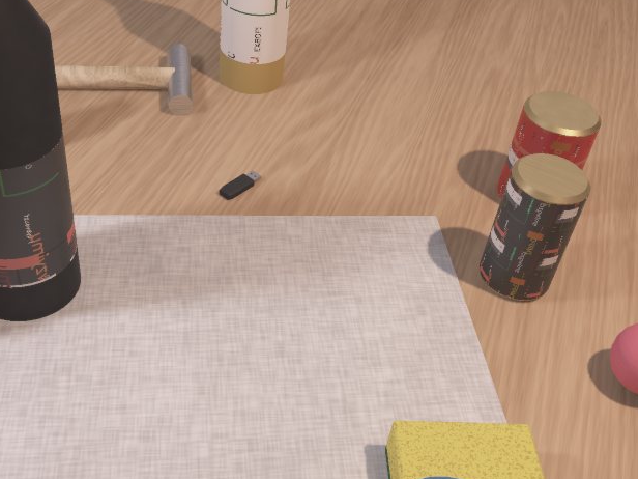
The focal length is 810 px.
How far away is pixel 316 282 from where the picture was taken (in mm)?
722

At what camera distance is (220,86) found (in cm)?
94.0

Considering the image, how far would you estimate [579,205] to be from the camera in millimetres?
662

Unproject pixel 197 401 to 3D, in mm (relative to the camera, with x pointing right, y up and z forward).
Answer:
(-93, -123, 615)

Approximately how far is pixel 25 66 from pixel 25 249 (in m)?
0.15

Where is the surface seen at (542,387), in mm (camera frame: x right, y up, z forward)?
(182, -120, 663)

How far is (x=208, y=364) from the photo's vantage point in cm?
64.2

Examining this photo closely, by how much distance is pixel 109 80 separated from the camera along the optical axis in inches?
35.21

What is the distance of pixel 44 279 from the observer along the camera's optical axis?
63.3 cm

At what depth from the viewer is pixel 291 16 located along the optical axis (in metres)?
1.09

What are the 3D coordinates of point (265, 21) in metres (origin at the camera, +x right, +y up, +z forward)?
(-0.058, 0.237, 0.875)

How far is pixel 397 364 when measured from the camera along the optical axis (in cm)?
66.3

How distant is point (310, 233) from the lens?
30.25 inches

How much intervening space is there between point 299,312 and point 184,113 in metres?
0.31

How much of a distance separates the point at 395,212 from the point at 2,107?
40.6 centimetres
